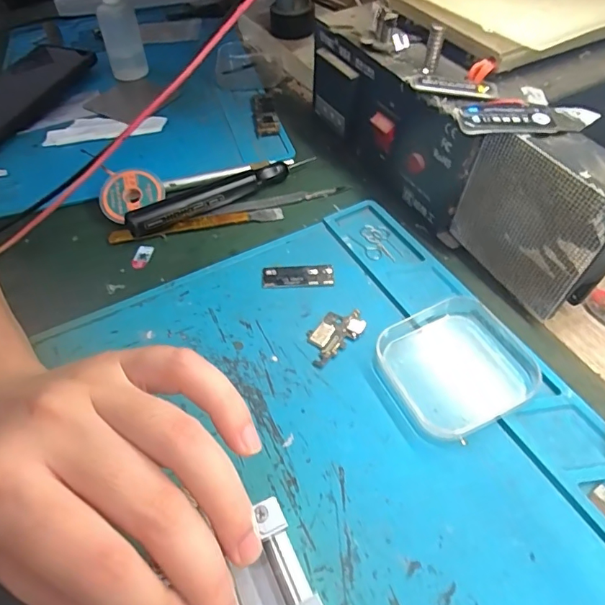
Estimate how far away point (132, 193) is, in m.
0.34
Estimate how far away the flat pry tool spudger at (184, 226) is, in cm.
33.2
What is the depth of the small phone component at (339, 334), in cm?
26.3
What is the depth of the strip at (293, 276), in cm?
29.2
